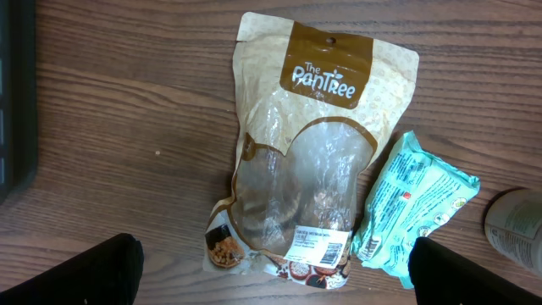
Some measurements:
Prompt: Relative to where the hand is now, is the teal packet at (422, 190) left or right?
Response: Right.

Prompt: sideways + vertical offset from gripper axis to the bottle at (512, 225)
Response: Right by 20.6 cm / down by 8.6 cm.

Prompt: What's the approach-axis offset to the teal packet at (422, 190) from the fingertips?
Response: About 11.9 cm.

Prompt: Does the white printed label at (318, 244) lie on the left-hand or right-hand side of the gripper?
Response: Right.

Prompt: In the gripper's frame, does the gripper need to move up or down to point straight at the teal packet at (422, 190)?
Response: Down.

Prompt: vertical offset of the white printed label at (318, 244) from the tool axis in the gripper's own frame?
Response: Down by 9.7 cm.

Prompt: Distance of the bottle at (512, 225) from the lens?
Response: About 23.3 cm.

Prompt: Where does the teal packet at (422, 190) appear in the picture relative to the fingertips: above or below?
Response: Above.

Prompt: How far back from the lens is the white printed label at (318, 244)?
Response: About 22.9 cm.

